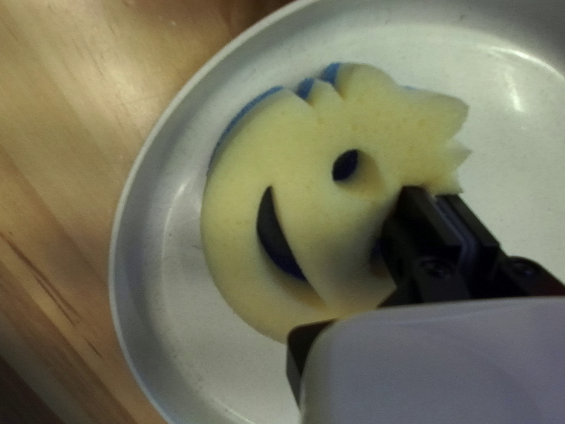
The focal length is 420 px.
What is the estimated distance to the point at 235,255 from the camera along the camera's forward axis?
157 millimetres

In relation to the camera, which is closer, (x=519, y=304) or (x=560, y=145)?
(x=519, y=304)

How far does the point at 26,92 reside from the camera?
16.4cm

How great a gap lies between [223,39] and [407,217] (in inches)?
3.82

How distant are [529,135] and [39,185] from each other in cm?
21.1

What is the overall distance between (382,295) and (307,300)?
0.029 m

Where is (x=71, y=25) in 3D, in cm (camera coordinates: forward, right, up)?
(15.7, -8.1, 7.1)

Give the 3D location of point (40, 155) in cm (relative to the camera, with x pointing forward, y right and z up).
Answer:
(17.3, -10.3, 2.4)

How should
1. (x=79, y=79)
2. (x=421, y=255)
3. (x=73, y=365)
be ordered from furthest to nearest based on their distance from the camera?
(x=73, y=365) > (x=79, y=79) > (x=421, y=255)

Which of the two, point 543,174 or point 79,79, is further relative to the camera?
point 543,174

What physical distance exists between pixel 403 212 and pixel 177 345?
128mm

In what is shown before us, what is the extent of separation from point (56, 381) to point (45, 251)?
0.076 metres

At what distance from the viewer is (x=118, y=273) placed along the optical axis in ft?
0.585

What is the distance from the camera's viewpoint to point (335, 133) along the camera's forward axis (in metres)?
0.147

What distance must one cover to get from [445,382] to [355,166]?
10.3 centimetres

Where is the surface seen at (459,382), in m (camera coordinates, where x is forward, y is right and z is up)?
(0.067, 0.028, -0.027)

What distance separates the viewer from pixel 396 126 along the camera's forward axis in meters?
0.148

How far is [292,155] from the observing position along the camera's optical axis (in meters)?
0.148

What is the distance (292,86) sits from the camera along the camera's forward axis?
0.167 metres

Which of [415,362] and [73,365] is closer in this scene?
[415,362]

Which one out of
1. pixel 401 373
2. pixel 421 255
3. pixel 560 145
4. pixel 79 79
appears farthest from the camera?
pixel 560 145

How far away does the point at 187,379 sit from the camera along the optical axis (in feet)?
0.693

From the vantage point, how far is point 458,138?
182 mm
